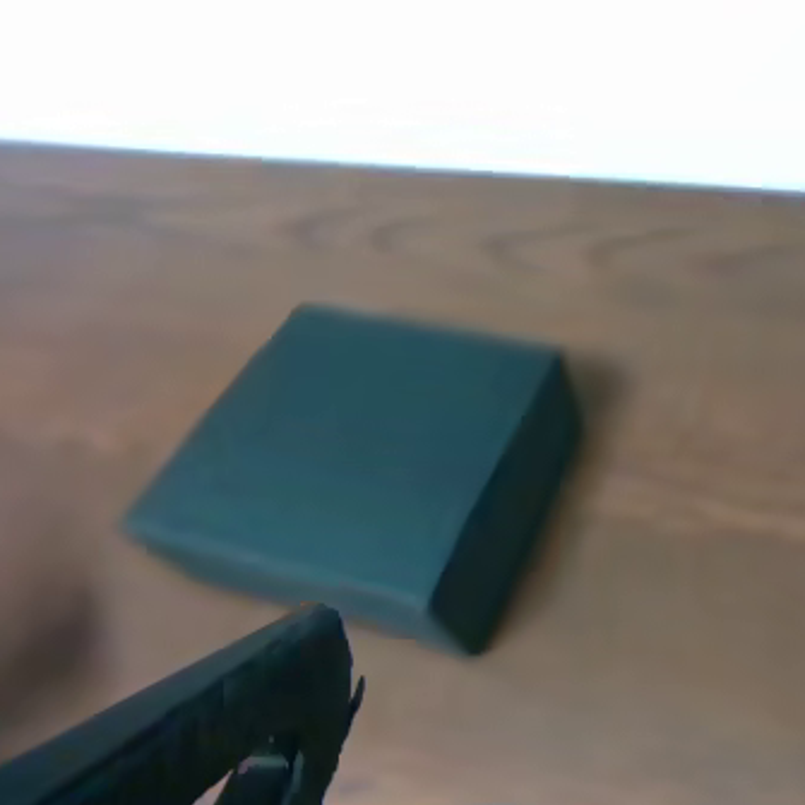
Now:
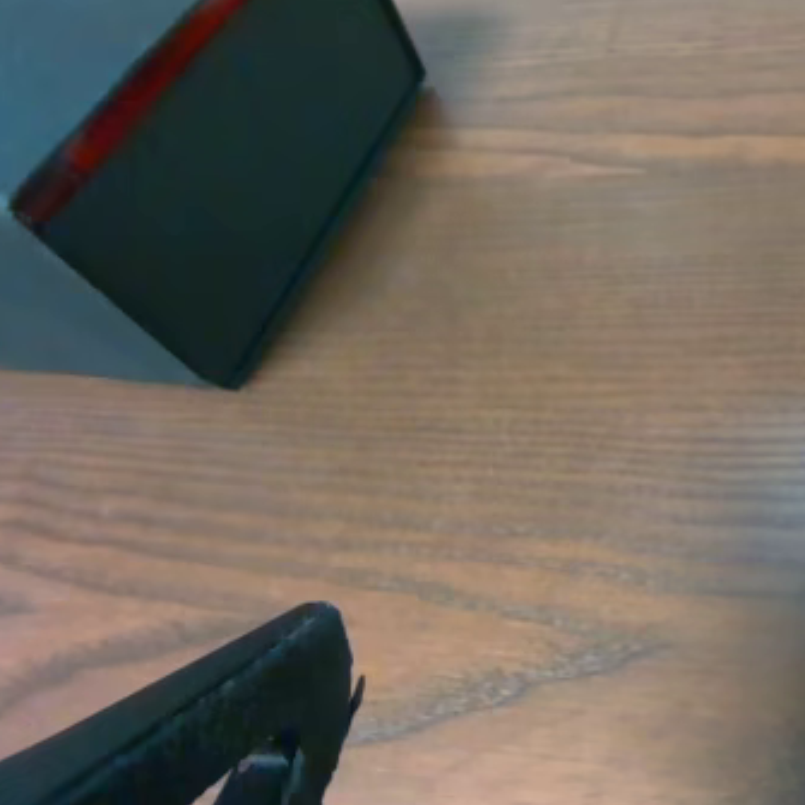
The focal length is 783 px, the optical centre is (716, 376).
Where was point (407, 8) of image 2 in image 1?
[568, 355]
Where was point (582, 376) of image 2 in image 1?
[681, 680]
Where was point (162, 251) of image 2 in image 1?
[466, 597]
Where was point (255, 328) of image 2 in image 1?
[492, 620]
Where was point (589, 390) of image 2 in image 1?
[685, 691]
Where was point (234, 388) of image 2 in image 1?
[477, 654]
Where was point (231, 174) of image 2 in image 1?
[497, 541]
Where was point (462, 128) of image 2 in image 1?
[607, 472]
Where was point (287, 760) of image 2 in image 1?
on the gripper
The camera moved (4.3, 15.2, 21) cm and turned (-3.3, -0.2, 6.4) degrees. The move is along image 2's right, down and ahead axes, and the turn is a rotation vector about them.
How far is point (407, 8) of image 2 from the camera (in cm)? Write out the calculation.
In image 1: (568, 355)
Lens distortion: small
Corrected for the turn = (568, 355) rotated by (3.3, 0.2, -6.4) degrees = (567, 326)
Disparity in y = 326 − 8 = 318 px
Pixels from centre = 326 − 376 = -50 px
Depth = (focal length × move down − pixels from centre × move ahead) ÷ disparity = (783 × 15.2 − (-50) × 21) ÷ 318 = (11901.6 − (-1050)) ÷ 318 = 12951.6 ÷ 318 = 40.7 cm
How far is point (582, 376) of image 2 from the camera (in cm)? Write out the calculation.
In image 1: (681, 680)
Lens distortion: small
Corrected for the turn = (681, 680) rotated by (3.3, 0.2, -6.4) degrees = (715, 631)
Disparity in y = 631 − 376 = 255 px
Pixels from centre = 631 − 376 = 255 px
Depth = (focal length × move down − pixels from centre × move ahead) ÷ disparity = (783 × 15.2 − 255 × 21) ÷ 255 = (11901.6 − 5355) ÷ 255 = 6546.6 ÷ 255 = 25.7 cm
